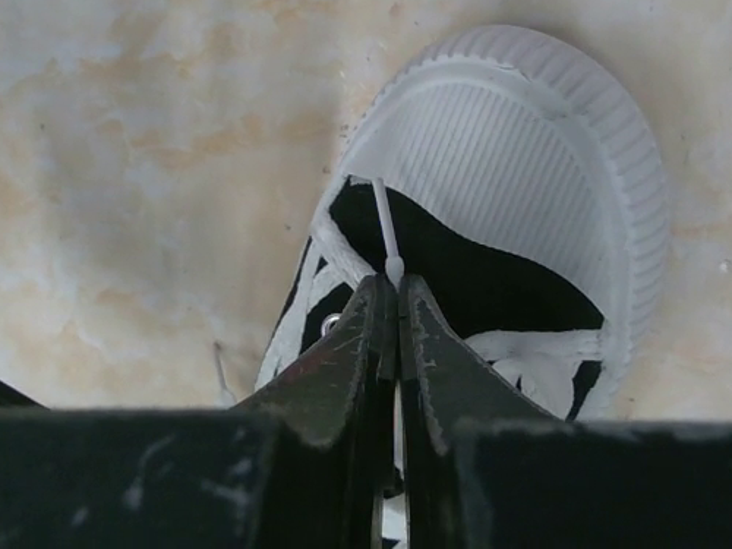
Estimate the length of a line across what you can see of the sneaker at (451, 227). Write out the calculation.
Actual size: about 9.0 cm
Opposite edges: (328, 185), (657, 298)
Apparent size = sqrt((657 - 328)^2 + (298 - 185)^2) = 348 px
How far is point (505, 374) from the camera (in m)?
0.154
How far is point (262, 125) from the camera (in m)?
0.217
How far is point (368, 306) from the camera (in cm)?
11.8
